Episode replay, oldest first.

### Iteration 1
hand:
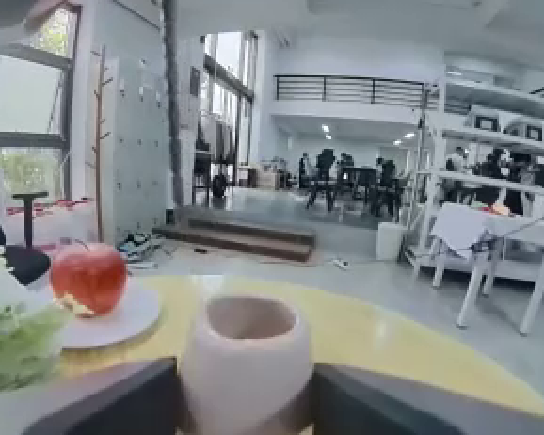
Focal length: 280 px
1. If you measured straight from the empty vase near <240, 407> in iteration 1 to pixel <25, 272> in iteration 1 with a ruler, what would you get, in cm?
130 cm
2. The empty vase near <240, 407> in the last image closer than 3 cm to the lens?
No

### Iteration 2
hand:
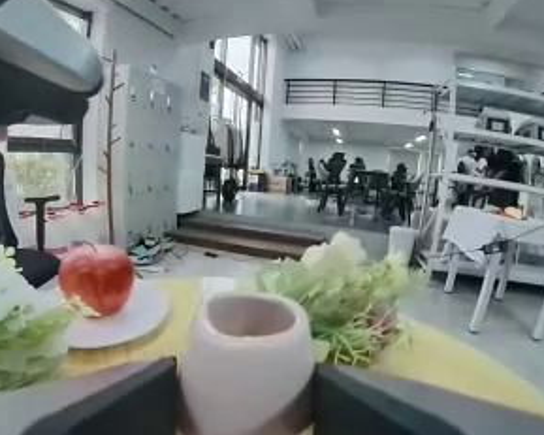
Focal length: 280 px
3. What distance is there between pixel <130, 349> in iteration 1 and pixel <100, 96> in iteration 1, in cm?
207 cm
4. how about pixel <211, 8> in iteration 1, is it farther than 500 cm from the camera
No
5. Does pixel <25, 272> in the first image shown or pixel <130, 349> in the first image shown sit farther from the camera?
Pixel <25, 272> in the first image shown
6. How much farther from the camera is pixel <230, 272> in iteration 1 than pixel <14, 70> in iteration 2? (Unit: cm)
225 cm
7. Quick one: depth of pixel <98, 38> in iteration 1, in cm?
231 cm
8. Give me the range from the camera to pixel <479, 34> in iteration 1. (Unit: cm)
258 cm
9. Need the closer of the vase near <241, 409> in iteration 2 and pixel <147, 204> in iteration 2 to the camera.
The vase near <241, 409> in iteration 2
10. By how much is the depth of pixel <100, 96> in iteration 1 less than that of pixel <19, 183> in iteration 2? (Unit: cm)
33 cm
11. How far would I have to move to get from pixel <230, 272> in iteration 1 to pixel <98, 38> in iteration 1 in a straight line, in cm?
266 cm
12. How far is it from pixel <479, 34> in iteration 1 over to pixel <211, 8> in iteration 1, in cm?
314 cm
